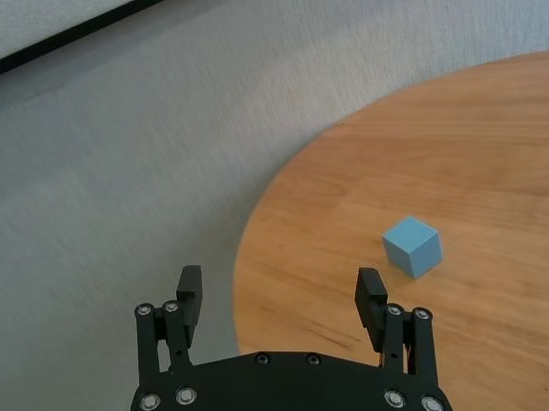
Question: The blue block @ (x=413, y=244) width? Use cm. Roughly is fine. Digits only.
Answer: 4

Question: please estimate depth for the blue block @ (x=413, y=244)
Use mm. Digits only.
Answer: 290

